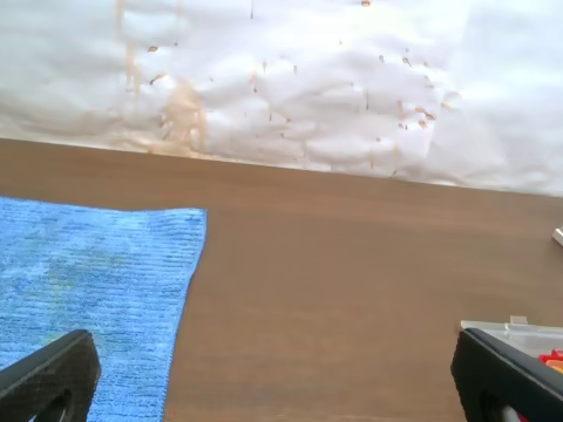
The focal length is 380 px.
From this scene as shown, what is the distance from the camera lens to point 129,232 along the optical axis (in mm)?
411

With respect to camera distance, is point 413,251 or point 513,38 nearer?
point 413,251

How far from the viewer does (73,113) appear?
0.575 metres

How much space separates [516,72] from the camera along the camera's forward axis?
1.876 feet

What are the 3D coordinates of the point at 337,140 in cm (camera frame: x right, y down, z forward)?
(8.8, -11.2, 60.8)

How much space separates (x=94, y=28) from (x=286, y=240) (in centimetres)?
40.5

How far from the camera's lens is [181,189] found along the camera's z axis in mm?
513

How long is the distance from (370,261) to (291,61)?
31.3cm

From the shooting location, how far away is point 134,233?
0.410m

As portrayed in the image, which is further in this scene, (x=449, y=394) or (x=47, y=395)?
(x=449, y=394)

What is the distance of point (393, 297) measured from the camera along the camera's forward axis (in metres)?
0.382

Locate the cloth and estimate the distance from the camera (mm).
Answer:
(29,281), 330 mm

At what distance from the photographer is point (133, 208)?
1.504 ft

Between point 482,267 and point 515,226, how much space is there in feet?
0.473

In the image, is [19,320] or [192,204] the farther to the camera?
[192,204]

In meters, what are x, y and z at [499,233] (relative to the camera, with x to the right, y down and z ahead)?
(0.292, 0.031, 0.521)

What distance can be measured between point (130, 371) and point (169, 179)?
311 mm

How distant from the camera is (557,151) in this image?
2.068 ft
